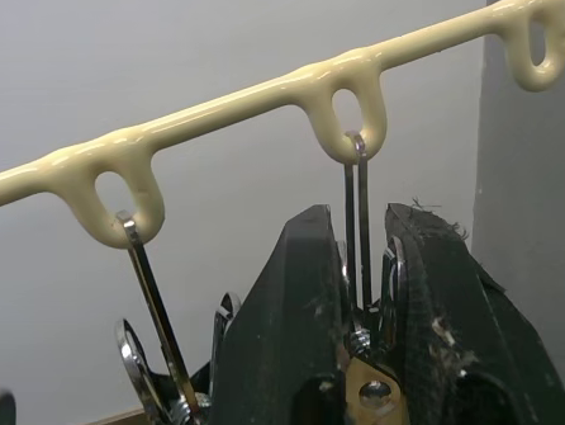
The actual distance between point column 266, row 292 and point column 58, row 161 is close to 5.1 cm.
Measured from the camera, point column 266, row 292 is 7.5 cm away.
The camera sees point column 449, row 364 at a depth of 6.1 cm.
